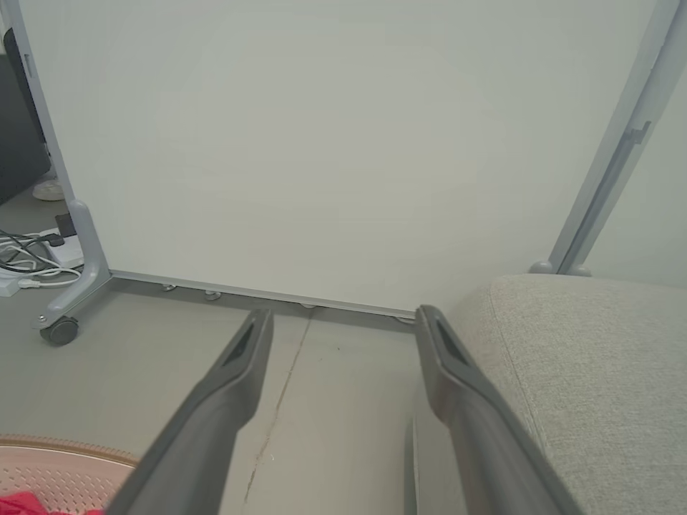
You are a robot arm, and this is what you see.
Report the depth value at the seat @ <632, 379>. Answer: 26.2 centimeters
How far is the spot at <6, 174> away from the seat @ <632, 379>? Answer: 181.6 centimeters
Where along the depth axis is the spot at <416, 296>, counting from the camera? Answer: 76.7 centimeters
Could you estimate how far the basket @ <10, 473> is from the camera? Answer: 38.3 centimeters
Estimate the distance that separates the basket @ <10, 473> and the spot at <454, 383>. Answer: 55.8 centimeters
